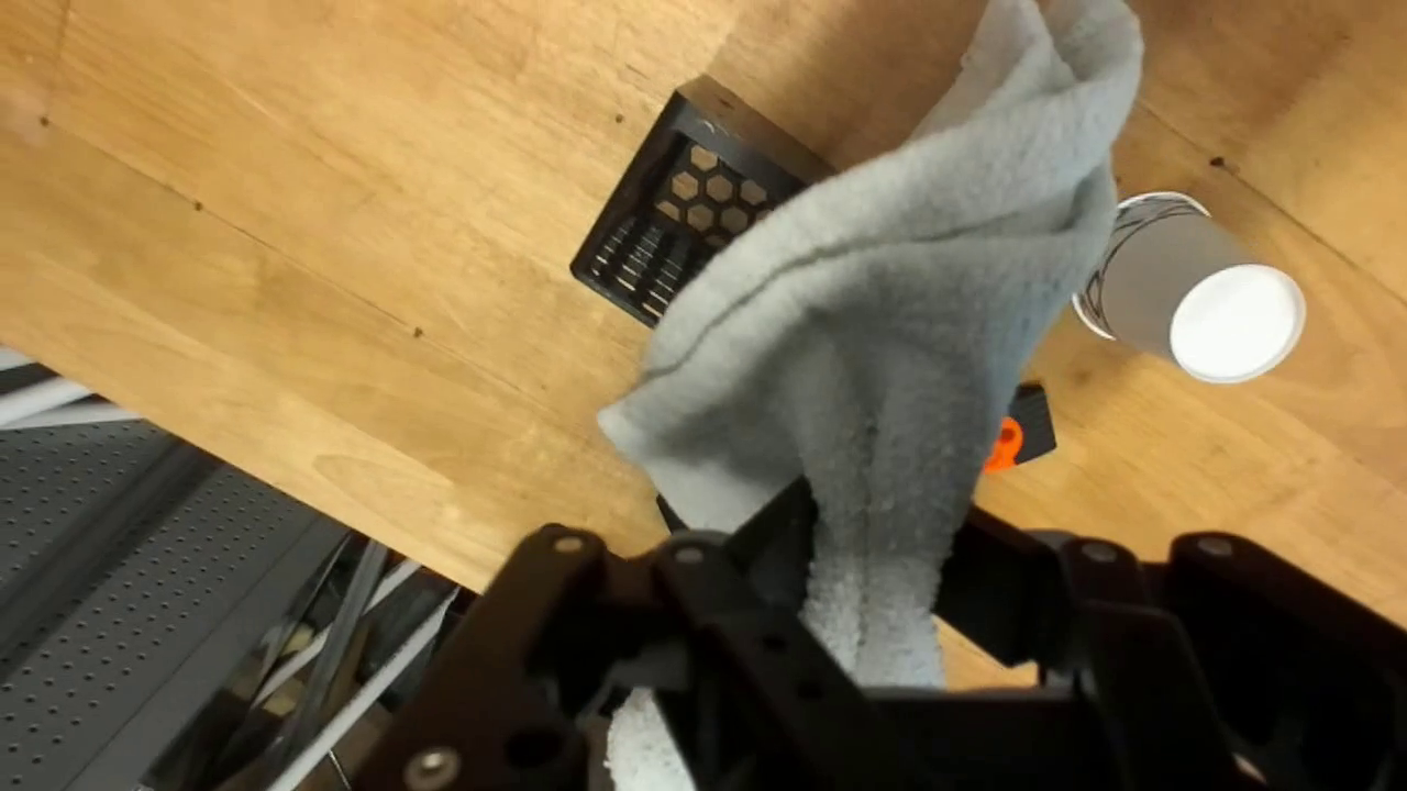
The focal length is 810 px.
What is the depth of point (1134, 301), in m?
0.365
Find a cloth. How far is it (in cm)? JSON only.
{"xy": [842, 344], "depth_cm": 14.4}
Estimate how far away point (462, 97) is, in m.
0.412
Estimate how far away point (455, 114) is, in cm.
41.6
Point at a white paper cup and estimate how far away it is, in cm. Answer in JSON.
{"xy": [1180, 298], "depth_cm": 33.2}
